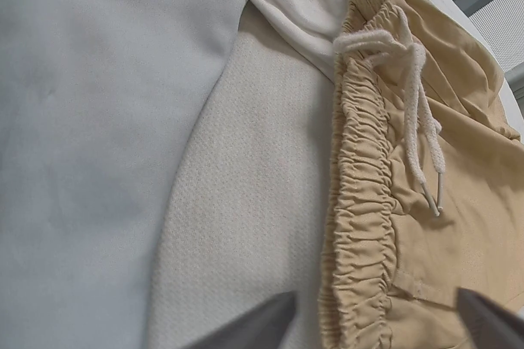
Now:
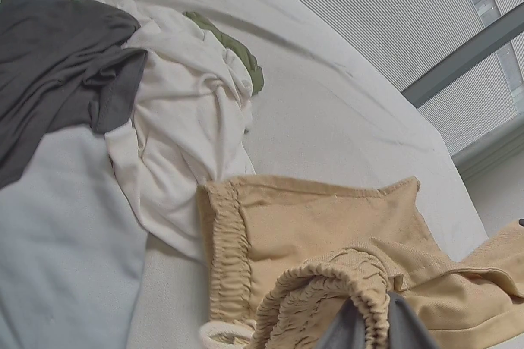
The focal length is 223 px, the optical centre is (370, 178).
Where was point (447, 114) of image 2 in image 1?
[493, 30]
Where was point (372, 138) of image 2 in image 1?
hidden
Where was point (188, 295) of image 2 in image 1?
[295, 89]
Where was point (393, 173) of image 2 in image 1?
hidden
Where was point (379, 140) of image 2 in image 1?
hidden
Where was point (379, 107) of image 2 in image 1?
[434, 5]
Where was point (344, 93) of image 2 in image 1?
out of view
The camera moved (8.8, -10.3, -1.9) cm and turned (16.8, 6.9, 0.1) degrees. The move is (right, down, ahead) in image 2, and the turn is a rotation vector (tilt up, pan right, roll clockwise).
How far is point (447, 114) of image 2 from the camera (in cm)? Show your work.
Match in image 1: (493, 30)
Lens distortion: too large to triangulate
Depth ≈ 155.0 cm
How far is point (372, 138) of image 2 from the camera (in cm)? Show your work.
Match in image 1: hidden, so can't triangulate
Depth ≈ 54.1 cm
